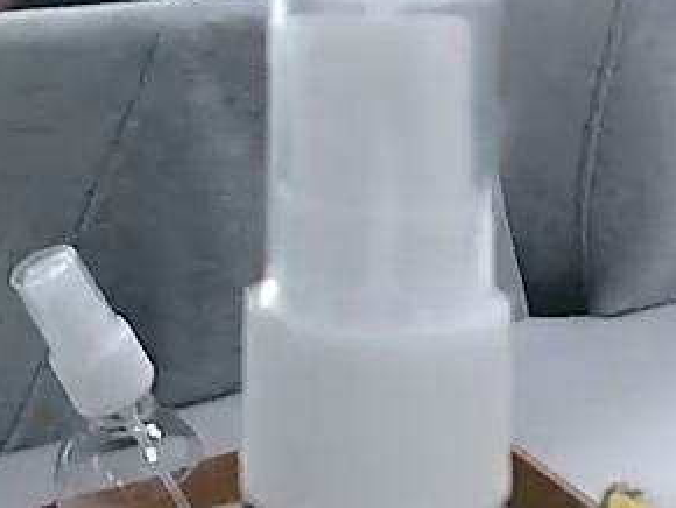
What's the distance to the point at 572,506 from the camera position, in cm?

Somewhere near 35.7 cm.

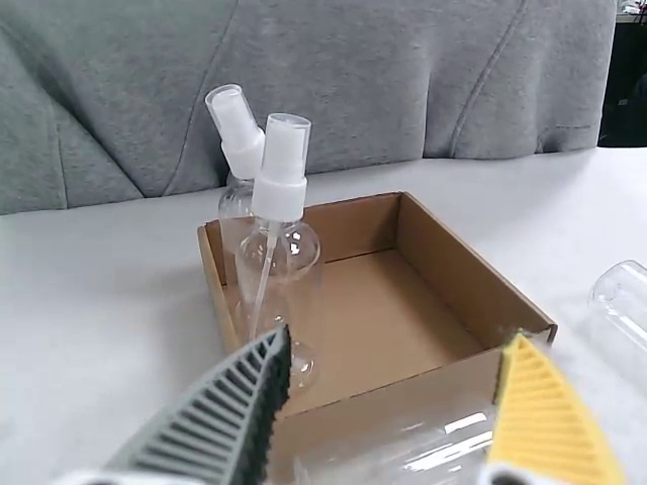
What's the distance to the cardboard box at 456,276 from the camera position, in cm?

Somewhere near 32.9 cm.

